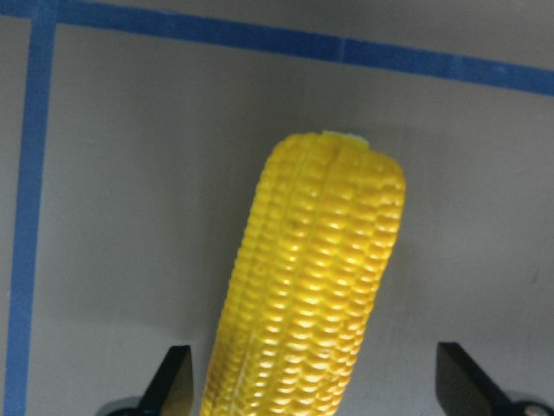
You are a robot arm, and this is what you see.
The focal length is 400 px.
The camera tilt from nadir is 7 degrees.
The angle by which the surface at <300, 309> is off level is 7 degrees.
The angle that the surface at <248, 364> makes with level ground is 42 degrees.
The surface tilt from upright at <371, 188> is 73 degrees.
